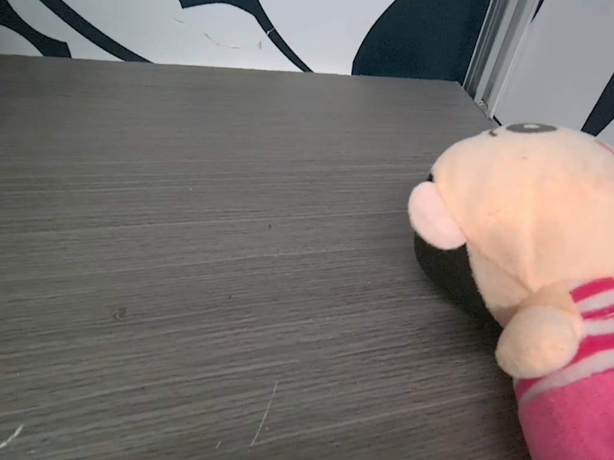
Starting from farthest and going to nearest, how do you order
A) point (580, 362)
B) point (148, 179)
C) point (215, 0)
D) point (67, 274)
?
point (215, 0) → point (148, 179) → point (67, 274) → point (580, 362)

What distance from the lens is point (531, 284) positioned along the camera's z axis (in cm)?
15.9

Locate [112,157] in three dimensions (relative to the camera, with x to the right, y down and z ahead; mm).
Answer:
(-125, -42, 291)

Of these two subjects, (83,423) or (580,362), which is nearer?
(580,362)

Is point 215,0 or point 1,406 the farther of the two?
point 215,0

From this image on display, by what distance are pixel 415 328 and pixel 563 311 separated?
7.7cm

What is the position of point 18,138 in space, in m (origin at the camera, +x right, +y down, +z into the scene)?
(-0.183, -0.052, 0.296)

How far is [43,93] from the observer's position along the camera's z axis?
339 millimetres

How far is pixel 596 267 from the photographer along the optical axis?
147mm

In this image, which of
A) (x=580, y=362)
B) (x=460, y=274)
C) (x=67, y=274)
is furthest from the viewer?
(x=67, y=274)

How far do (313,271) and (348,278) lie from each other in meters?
0.020

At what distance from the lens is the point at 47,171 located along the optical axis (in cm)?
27.2

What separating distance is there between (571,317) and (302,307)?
0.123m

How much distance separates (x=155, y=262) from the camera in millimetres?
225

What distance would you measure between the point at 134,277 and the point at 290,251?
0.265ft

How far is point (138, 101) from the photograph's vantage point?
13.66 inches

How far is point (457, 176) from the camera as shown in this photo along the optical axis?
183 mm

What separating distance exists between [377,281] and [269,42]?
30.7 cm

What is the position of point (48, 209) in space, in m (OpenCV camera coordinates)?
(-0.141, -0.008, 0.247)

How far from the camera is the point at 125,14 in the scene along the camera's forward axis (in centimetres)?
41.2

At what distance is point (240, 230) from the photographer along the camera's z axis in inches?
9.82

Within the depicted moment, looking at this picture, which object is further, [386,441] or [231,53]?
[231,53]

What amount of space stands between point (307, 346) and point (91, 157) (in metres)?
0.193
